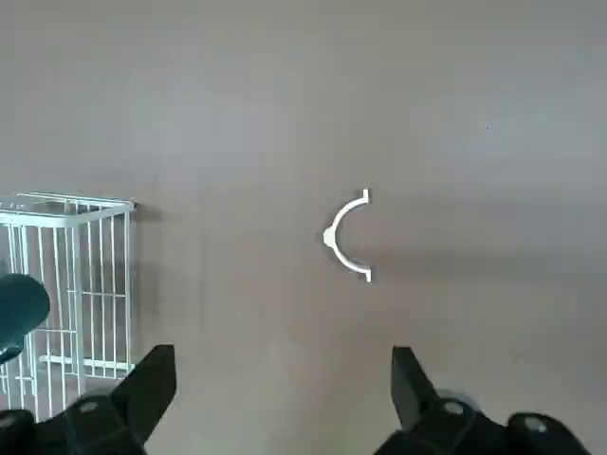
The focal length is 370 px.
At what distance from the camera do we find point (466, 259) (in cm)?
59.3

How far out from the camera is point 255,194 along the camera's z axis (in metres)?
0.584

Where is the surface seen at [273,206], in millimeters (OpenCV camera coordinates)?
(-50, -42, 586)

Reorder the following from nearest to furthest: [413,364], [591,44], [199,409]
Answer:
[413,364]
[591,44]
[199,409]

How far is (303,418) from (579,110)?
0.667 metres

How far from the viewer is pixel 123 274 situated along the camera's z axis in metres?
0.610

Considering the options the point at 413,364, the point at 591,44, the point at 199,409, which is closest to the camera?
the point at 413,364

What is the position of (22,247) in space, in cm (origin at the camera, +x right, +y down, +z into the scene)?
(-45.9, 2.5, 59.1)

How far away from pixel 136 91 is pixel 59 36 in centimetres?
13.9

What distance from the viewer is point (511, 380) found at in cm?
62.3

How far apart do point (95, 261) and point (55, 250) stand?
0.059 meters

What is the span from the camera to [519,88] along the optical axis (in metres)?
0.547

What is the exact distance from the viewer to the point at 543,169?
1.857ft

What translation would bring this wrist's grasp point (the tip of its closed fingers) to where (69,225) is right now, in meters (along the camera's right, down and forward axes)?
(-0.273, -0.060, 0.279)

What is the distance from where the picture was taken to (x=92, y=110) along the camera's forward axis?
568 mm

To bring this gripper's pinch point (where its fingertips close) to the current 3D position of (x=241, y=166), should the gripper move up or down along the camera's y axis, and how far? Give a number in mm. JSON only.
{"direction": "up", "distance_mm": 155}

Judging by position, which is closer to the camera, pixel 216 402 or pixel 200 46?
pixel 200 46

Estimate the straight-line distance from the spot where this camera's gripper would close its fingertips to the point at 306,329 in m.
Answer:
0.475

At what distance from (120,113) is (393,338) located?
568 millimetres

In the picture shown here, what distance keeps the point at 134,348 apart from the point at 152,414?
0.587m

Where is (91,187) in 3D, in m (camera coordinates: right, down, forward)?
(-0.343, -0.073, 0.587)

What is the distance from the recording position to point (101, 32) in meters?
0.550

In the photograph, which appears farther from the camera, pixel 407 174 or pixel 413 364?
pixel 407 174

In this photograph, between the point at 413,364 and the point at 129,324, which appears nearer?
the point at 413,364

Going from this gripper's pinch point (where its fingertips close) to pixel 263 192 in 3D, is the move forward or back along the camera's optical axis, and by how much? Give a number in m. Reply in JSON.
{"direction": "forward", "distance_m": 0.427}

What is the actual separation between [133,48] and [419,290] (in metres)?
0.586

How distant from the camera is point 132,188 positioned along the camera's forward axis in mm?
586
